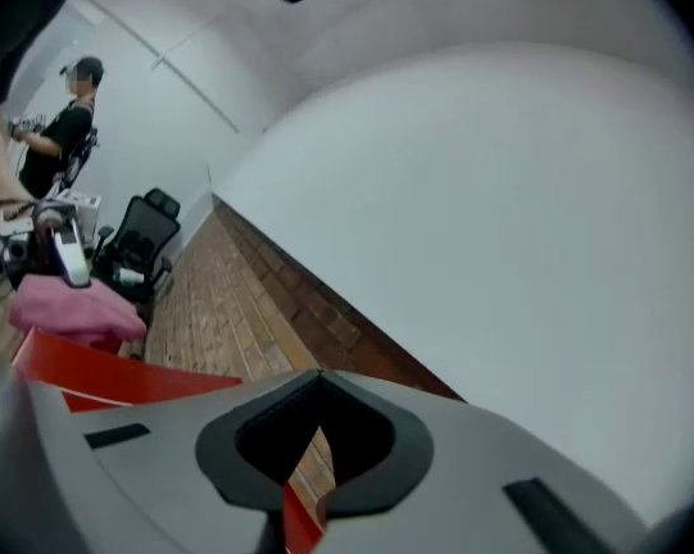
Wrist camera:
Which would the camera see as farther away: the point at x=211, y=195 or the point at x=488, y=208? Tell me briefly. The point at x=211, y=195, by depth.
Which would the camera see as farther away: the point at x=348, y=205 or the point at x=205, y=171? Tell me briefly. The point at x=205, y=171, by depth.
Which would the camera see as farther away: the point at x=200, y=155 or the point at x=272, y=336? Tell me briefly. The point at x=200, y=155, by depth.
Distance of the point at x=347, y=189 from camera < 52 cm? Yes.
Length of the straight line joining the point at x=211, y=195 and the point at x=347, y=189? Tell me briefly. 208.5 cm or so.
